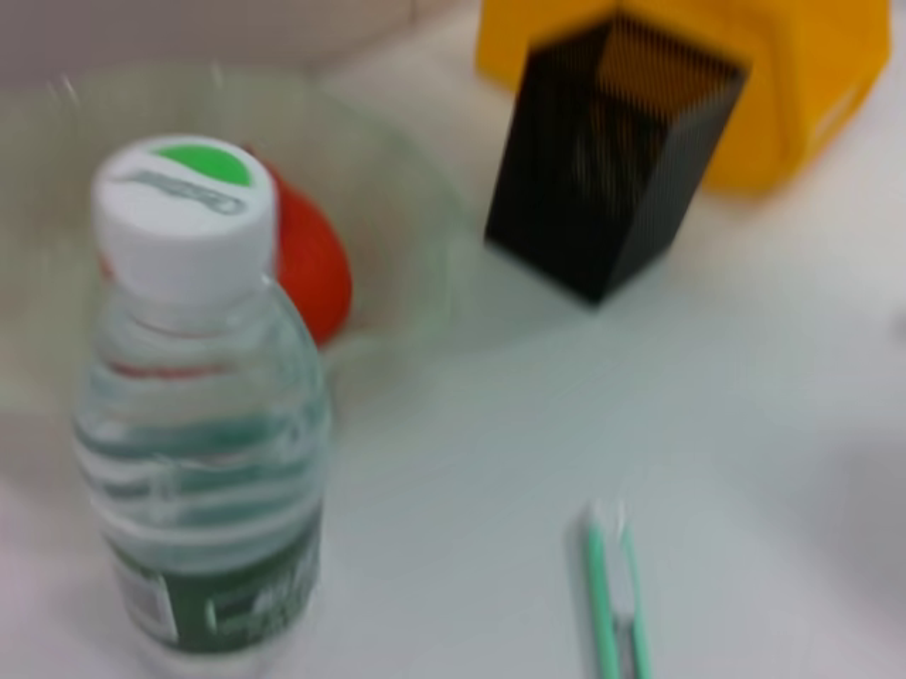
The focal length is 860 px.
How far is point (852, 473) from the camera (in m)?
0.362
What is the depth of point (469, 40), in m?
0.589
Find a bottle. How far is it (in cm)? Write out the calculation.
Position in the image: (203, 416)
Opposite edges: (78, 397), (329, 417)
Size in pixels = √((329 - 78)² + (417 - 397)²) = 252 px
Physical size ≈ 5.6 cm
Distance from the camera = focal length × physical size / size in pixels = 860 × 5.6 / 252 = 19.1 cm
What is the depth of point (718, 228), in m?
0.472
